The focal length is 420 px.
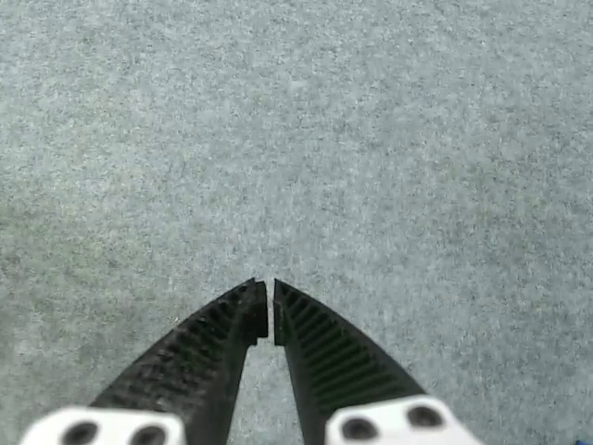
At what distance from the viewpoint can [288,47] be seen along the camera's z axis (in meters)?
0.362

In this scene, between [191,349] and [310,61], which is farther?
[310,61]

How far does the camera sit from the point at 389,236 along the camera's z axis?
1.092 feet

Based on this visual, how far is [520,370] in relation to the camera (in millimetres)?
320

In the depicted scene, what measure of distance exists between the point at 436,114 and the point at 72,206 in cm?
30.8

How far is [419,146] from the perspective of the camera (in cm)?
34.5

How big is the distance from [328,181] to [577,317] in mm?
217

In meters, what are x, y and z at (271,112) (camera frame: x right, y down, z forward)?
(-0.017, -0.088, 0.353)

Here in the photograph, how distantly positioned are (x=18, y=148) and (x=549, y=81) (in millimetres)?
449

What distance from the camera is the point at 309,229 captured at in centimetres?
33.6

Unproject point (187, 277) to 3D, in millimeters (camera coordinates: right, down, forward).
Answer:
(-82, 48, 332)

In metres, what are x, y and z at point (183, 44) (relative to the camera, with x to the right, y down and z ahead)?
(-0.093, -0.149, 0.366)

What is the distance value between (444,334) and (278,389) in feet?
0.435

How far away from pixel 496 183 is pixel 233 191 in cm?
21.1

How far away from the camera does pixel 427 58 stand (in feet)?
1.172

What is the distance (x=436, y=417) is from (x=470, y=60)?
0.351 metres

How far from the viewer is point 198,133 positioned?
0.352m

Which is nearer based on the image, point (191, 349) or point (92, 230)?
point (191, 349)

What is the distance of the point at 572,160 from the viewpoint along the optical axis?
34.2cm

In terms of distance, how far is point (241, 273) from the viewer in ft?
1.086

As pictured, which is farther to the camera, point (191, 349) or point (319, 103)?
point (319, 103)
